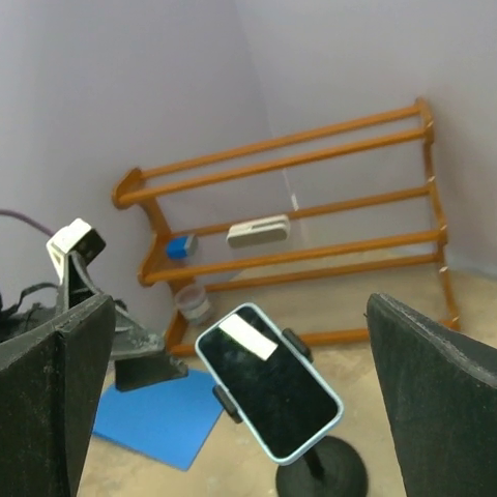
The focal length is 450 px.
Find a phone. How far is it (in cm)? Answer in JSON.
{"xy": [290, 406], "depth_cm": 38.4}
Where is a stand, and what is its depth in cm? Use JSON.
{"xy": [326, 473], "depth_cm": 53.9}
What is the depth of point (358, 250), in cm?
65.1
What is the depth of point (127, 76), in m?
0.76
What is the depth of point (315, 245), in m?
0.78
